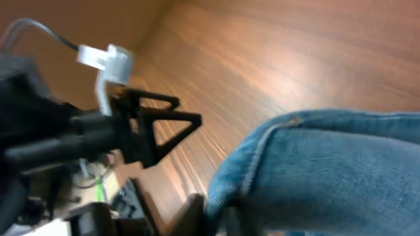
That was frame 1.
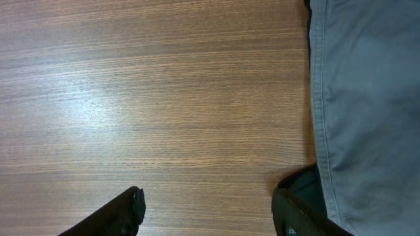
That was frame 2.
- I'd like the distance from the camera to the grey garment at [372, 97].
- 26.4 cm
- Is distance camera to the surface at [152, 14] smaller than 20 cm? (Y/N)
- N
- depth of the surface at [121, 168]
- 30.1 cm
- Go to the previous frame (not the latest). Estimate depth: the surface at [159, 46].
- 73.2 cm
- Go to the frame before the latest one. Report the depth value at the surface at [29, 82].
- 21.9 cm
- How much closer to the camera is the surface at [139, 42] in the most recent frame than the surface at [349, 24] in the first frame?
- 9.4 cm
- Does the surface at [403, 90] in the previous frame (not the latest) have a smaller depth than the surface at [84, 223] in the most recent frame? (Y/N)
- N
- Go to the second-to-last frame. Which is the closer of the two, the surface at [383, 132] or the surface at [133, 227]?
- the surface at [383, 132]
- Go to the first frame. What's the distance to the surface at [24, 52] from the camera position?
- 69.1 cm
